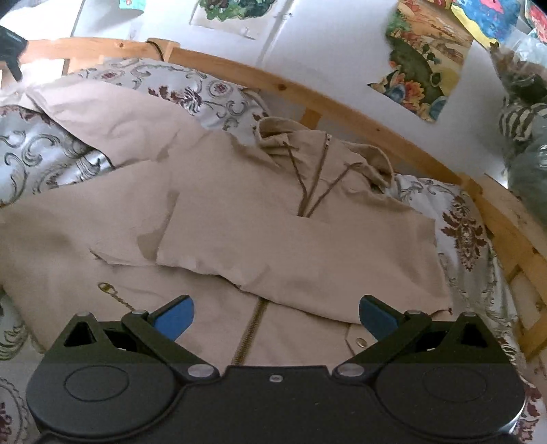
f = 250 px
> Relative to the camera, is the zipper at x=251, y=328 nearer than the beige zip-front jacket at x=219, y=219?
Yep.
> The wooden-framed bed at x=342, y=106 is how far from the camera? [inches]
24.3 inches.
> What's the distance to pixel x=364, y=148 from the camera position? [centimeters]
54.1 centimeters.
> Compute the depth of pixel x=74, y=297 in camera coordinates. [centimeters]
16.3 centimeters.
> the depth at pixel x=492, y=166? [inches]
24.4 inches.
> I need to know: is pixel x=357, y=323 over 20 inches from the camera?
Nope.
